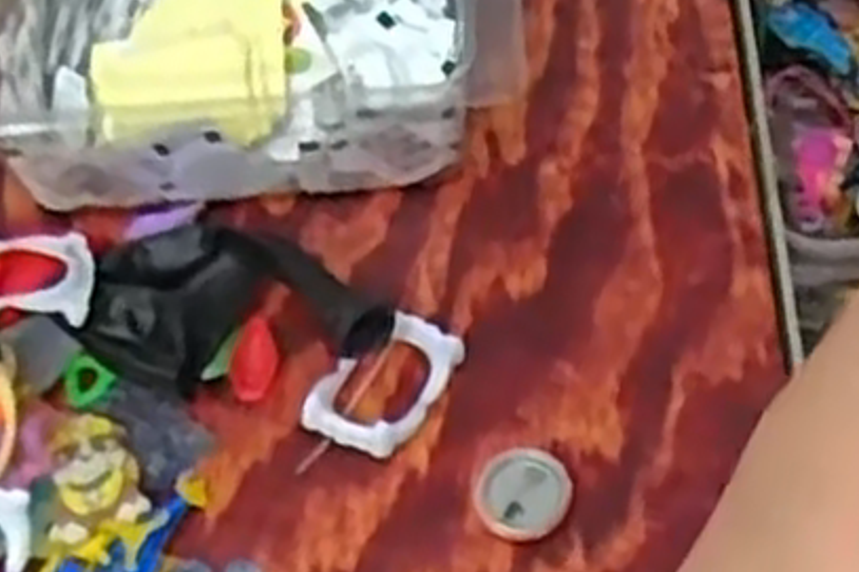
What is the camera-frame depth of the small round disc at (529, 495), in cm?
39.0
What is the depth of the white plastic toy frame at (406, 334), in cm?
40.8
